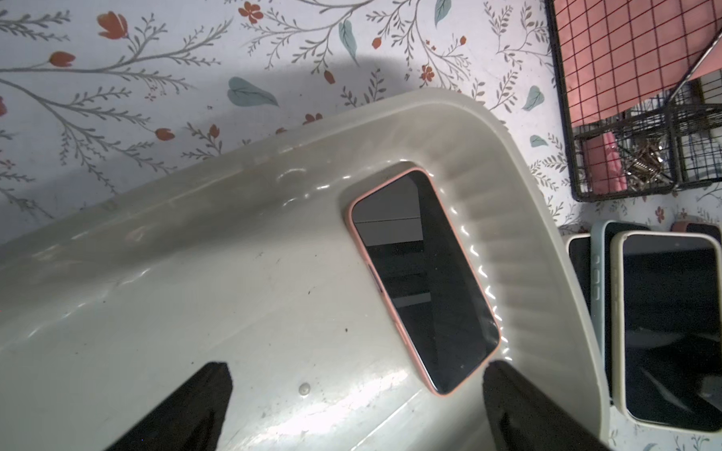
- Pixel (x=639, y=94) or pixel (x=198, y=124): which one is nearer the camera?
- Pixel (x=198, y=124).
- Check: pixel (x=515, y=196) nearer than 3.8 inches to camera?
- No.
- What's the depth of pixel (x=268, y=409) in this frame?
- About 6.5 inches.
- Estimate the distance between the camera and pixel (x=89, y=325).
- About 5.4 inches.
